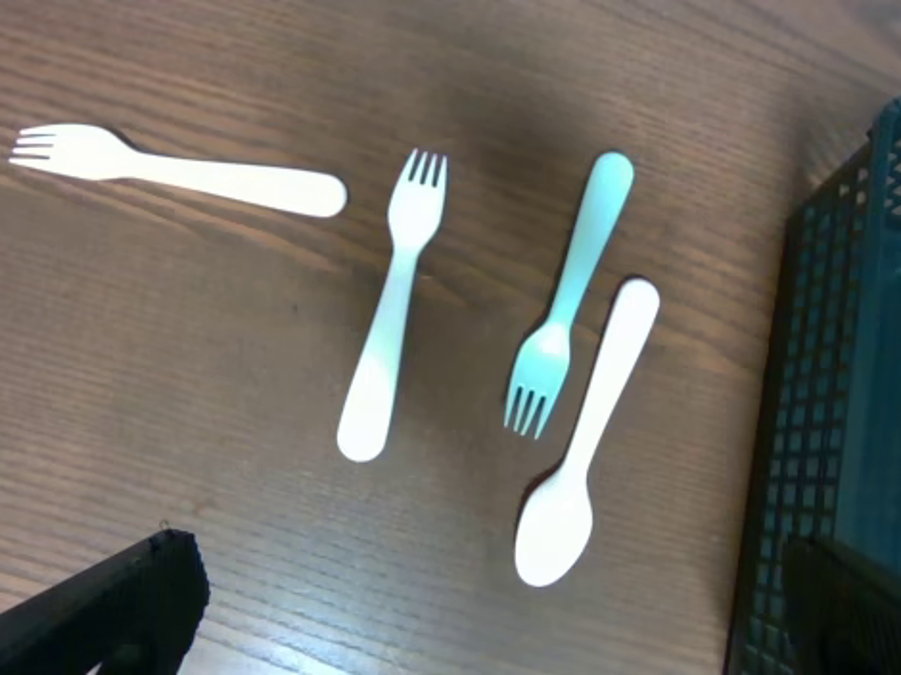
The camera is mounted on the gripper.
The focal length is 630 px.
Q: In pixel coordinates where y counts downward from the top row, which of the white spoon seen at (554, 518) or the white fork seen at (83, 152) has the smaller y value?
1: the white fork
2: the white spoon
A: 1
Q: To have a horizontal scan of the image reach the white spoon seen at (554, 518) before the white utensil handle seen at (292, 190), should it begin at the right or left edge?
1: right
2: left
A: 1
Q: Reading this image like a line of English text, which would you reach first, the white spoon seen at (554, 518) or the white utensil handle seen at (292, 190)?
1: the white spoon
2: the white utensil handle
A: 2
Q: To move the white fork seen at (83, 152) off the picture by the shortest route, should it be slid right or left?
1: left
2: right
A: 1
